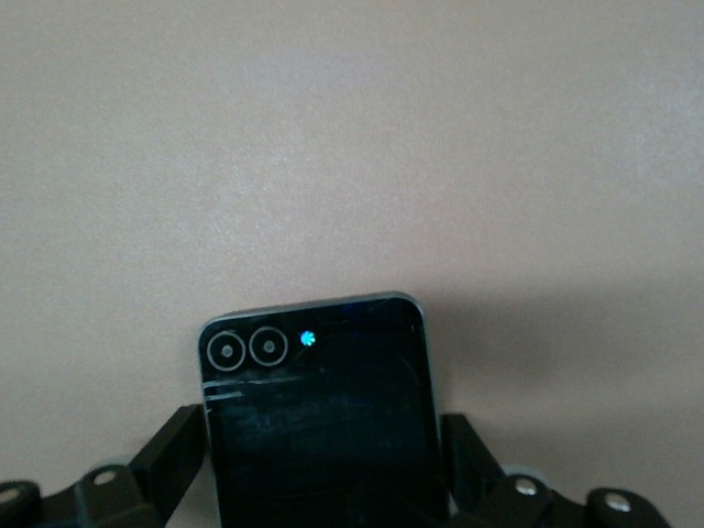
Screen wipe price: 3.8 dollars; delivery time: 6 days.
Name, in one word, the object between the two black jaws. Phone
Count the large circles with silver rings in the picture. There are two large circles with silver rings.
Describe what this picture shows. A dark smartphone with its back facing the camera sits between two black gripper jaws against a plain beige surface.
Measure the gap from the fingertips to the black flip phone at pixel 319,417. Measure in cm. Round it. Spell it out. four centimetres
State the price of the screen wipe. The screen wipe costs 3.8 dollars.
